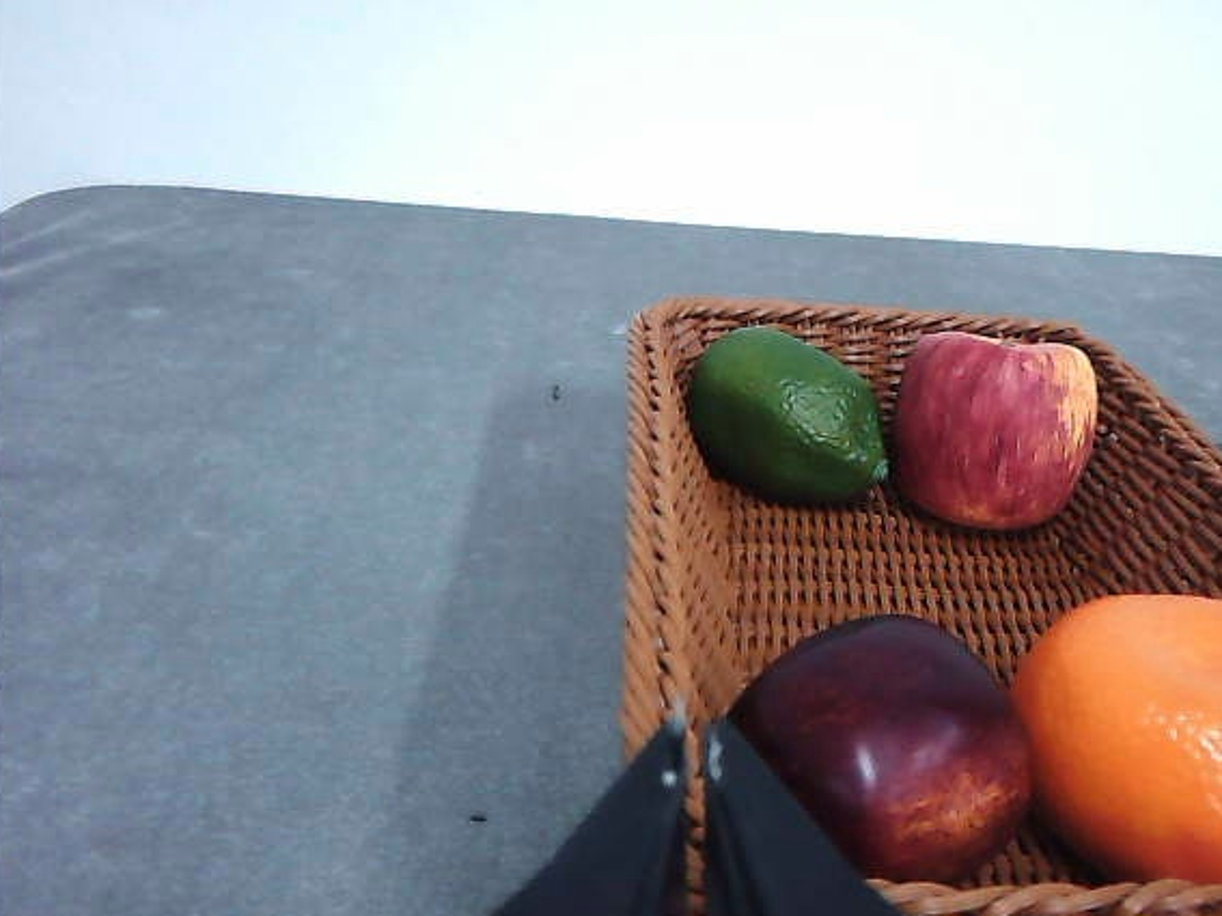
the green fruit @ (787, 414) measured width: 8.0 cm
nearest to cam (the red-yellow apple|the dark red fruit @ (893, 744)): the dark red fruit
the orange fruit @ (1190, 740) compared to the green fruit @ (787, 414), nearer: the orange fruit
